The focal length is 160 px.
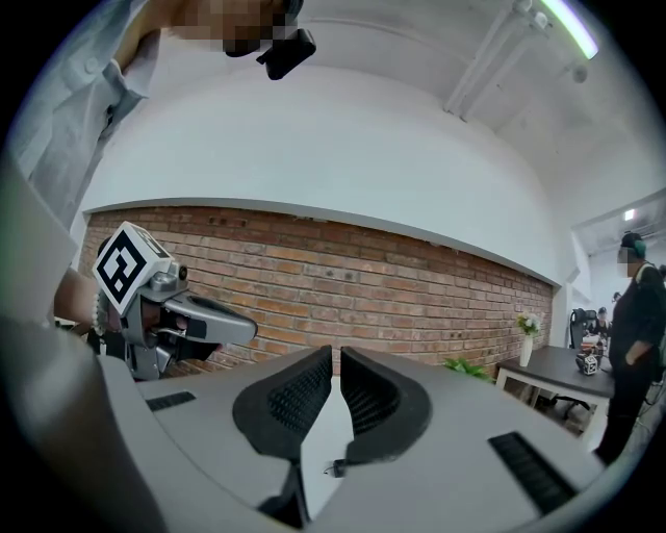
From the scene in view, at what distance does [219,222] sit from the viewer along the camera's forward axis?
711 millimetres

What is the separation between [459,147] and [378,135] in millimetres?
678

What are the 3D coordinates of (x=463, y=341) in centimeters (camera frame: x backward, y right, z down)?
(-74.9, 79.1, 45.5)

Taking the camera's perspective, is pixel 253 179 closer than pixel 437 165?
Yes

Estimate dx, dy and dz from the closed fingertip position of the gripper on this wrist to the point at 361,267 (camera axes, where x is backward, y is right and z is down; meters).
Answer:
(-0.643, 0.139, -0.056)

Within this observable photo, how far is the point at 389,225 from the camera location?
2.160 ft

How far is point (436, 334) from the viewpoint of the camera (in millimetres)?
739

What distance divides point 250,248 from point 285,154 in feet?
1.61

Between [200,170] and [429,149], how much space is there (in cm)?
132.0

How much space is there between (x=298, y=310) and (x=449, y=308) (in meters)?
0.82

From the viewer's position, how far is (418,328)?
28.96 inches

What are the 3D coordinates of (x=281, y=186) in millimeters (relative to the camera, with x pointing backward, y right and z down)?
(-623, -230, -353)

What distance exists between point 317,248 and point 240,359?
2.210ft

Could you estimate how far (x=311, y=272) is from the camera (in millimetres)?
727

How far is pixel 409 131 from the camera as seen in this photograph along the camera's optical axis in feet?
2.47

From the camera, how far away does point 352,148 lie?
0.69 meters

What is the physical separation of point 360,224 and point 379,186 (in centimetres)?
20.2

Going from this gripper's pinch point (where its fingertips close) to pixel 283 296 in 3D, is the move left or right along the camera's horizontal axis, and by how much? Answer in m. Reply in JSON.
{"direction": "left", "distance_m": 0.228}

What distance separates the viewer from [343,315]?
715mm

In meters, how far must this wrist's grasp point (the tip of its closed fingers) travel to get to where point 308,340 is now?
0.66

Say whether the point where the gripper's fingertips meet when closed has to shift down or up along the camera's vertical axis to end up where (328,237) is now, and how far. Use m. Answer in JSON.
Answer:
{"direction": "up", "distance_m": 0.198}

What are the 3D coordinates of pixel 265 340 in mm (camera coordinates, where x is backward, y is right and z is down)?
(-672, -323, 347)

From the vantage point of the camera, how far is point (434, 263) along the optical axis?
78.6 cm
